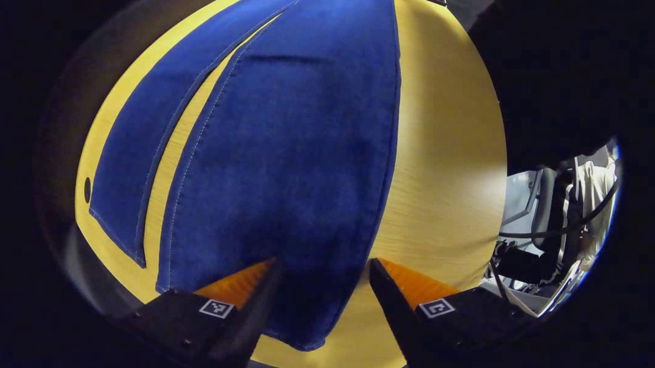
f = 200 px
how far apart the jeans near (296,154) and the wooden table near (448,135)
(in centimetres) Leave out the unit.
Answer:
14.3
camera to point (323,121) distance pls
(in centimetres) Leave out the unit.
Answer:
15.3
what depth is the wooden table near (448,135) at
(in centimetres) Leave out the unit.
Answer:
15.6
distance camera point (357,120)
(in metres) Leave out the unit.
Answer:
0.152
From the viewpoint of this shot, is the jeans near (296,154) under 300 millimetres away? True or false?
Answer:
true
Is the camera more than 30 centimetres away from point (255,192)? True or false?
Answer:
false
